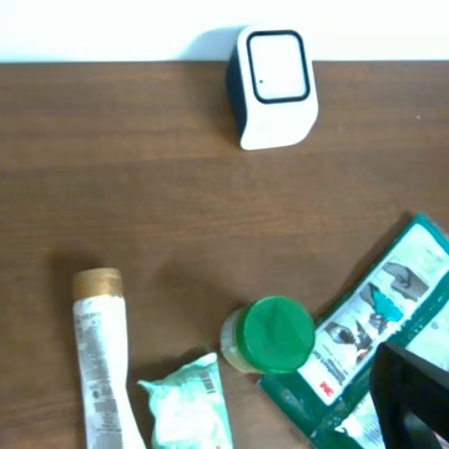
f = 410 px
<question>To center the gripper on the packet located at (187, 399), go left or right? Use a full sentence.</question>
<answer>In the photo, the packet located at (187, 399) is found to the right of the gripper.</answer>
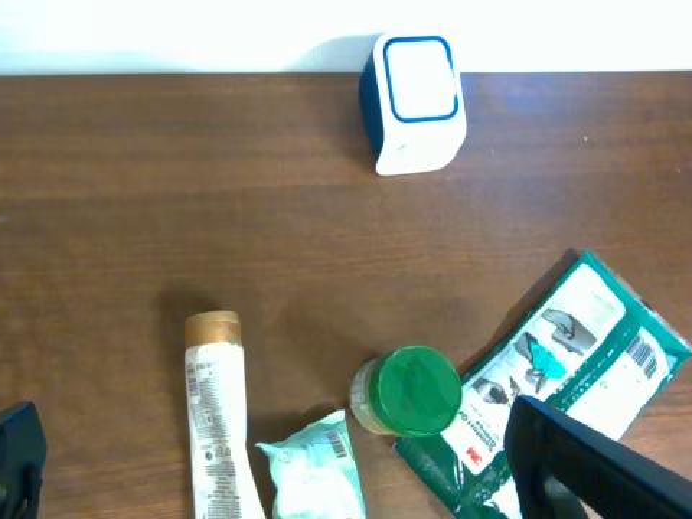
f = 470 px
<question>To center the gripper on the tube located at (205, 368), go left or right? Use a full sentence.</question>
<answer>In the photo, the tube located at (205, 368) is found to the left of the gripper.</answer>
